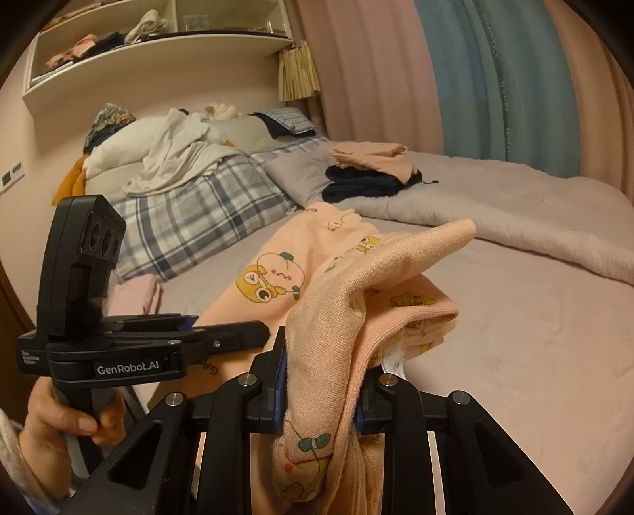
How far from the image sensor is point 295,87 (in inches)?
39.48

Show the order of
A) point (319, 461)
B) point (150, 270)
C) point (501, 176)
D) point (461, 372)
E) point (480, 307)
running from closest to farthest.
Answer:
point (319, 461)
point (461, 372)
point (480, 307)
point (150, 270)
point (501, 176)

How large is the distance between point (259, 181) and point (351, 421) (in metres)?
0.766

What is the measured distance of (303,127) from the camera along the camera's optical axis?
100.6 cm

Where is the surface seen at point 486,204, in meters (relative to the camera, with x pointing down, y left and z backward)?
(-0.160, -0.405, -0.462)

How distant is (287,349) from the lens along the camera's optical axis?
9.6 centimetres

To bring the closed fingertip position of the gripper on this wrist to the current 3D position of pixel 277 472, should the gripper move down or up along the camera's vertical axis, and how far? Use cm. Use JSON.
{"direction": "down", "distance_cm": 4.4}

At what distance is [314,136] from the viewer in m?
1.032

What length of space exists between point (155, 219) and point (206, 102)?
72.0 centimetres

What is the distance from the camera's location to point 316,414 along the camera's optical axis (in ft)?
0.230

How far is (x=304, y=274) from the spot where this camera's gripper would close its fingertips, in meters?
0.055

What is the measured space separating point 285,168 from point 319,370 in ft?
2.541

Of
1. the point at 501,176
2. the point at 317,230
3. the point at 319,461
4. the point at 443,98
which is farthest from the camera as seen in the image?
the point at 443,98

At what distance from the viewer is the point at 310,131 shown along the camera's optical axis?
104.5 cm

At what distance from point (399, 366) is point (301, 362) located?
0.172ft

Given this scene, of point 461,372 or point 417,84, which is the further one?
point 417,84

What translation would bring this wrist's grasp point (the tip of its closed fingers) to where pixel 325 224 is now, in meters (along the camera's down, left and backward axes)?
(-0.075, -0.006, -0.066)

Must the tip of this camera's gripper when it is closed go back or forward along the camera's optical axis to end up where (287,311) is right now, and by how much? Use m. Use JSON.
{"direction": "forward", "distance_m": 0.030}

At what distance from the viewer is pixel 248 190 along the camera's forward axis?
0.687m

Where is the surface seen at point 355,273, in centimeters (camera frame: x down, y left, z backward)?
(0.1, -1.3, -8.3)

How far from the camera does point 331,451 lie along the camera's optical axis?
0.072m

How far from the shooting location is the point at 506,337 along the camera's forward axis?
9.50 inches

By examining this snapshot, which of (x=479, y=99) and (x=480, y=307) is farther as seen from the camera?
(x=479, y=99)

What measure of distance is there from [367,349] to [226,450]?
5.7cm

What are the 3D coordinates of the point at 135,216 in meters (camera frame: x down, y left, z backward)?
(-0.152, 0.497, -0.518)

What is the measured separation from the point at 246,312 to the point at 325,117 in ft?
4.276

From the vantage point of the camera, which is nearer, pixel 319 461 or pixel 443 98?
pixel 319 461
